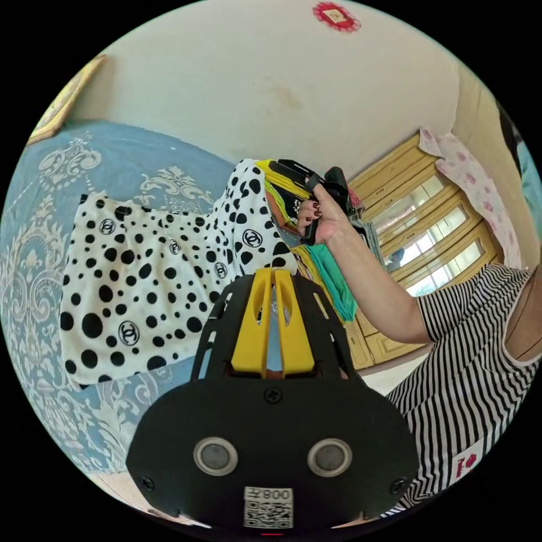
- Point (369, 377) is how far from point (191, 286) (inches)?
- roughly 86.7 in
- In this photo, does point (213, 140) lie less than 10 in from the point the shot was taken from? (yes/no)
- no
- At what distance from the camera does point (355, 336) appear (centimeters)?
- roughly 181.8 cm
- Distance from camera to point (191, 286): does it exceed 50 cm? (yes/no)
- no
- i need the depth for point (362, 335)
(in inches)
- roughly 69.2 in
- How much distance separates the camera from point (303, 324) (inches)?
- roughly 3.1 in
